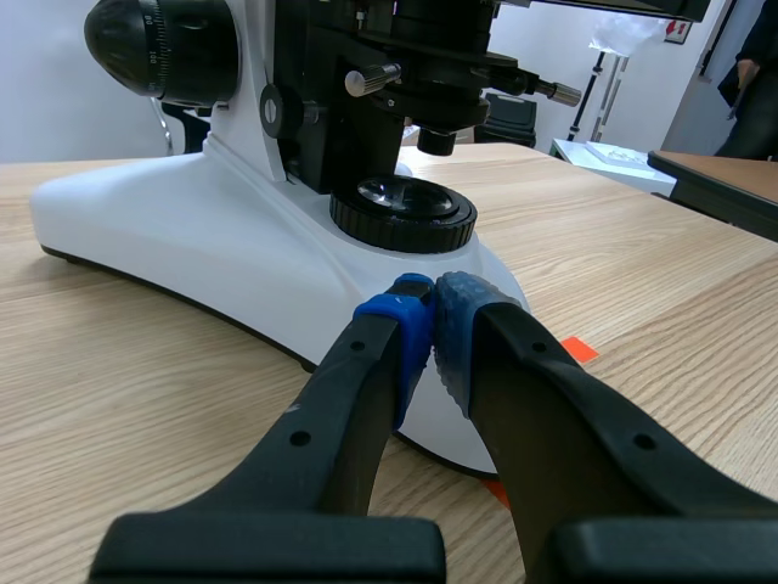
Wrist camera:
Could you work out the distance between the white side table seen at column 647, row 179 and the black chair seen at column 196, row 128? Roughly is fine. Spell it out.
One hundred twenty-four centimetres.

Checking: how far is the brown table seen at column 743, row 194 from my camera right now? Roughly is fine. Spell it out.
Sixty-nine centimetres.

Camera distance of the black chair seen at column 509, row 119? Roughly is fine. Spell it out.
Two hundred four centimetres.

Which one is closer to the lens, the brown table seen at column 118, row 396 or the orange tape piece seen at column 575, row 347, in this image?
The brown table.

